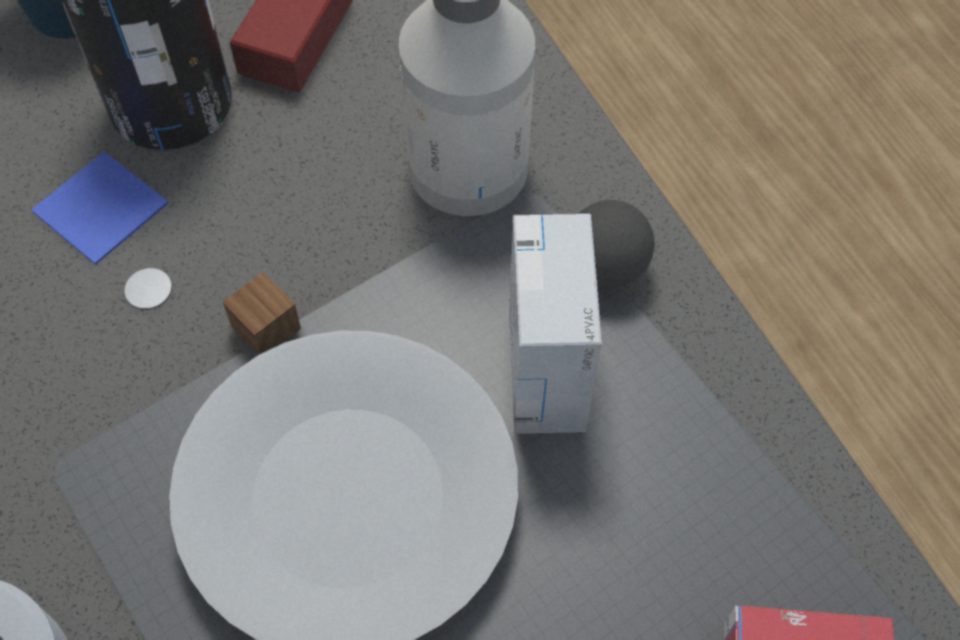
depth reading for the plate located at (x=344, y=490) ... 56.4 centimetres
range to the coin located at (x=148, y=289) ... 61.9 centimetres
depth to the ball located at (x=619, y=242) ... 58.7 centimetres
depth of the spot at (x=66, y=194) ... 64.7 centimetres
the plate located at (x=344, y=490) ↔ the box located at (x=553, y=322) distance ... 13.0 centimetres
the spot at (x=291, y=564) z distance from camera ... 54.8 centimetres
distance from the coin located at (x=148, y=289) to the ball located at (x=619, y=242) ... 23.2 centimetres
